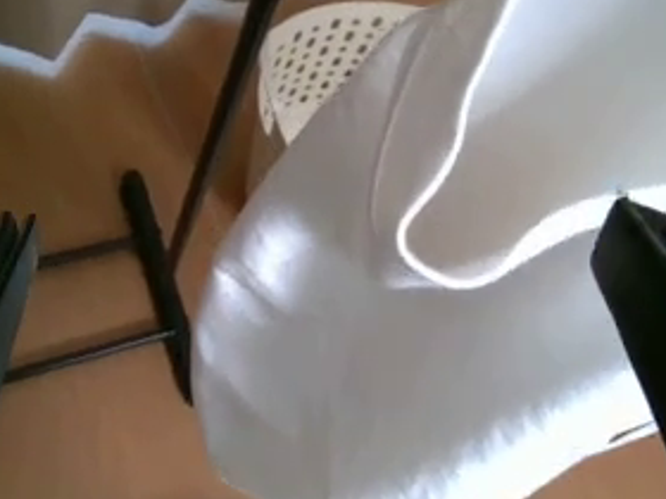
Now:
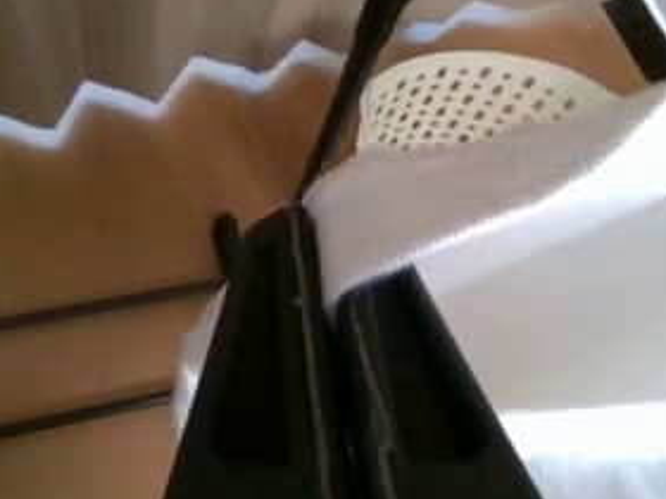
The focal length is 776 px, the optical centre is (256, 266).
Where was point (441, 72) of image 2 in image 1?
[335, 23]
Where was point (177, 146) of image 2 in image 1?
[76, 102]
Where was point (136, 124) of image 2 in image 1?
[33, 82]
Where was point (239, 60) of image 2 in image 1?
[134, 15]
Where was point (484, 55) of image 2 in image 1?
[375, 5]
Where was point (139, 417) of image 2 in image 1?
[57, 374]
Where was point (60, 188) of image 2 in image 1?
out of view
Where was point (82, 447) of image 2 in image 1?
[1, 408]
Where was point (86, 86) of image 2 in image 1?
out of view
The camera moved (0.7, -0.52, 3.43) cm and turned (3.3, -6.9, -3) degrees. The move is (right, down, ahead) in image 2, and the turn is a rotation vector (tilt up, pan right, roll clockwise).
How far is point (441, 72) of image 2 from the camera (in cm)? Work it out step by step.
In image 1: (335, 23)
Lens distortion: small
With the camera's turn undone = (335, 23) rotated by (-3.3, 6.9, 3) degrees = (441, 74)
Shift in y = 74 − 72 = 2 px, too small to triangulate
Depth by eye ≈ 118.1 cm
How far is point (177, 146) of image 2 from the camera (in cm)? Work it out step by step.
In image 1: (76, 102)
Lens distortion: small
With the camera's turn undone = (76, 102) rotated by (-3.3, 6.9, 3) degrees = (181, 144)
Shift in x = 181 − 177 = 4 px, too small to triangulate
Depth by eye ≈ 145.6 cm
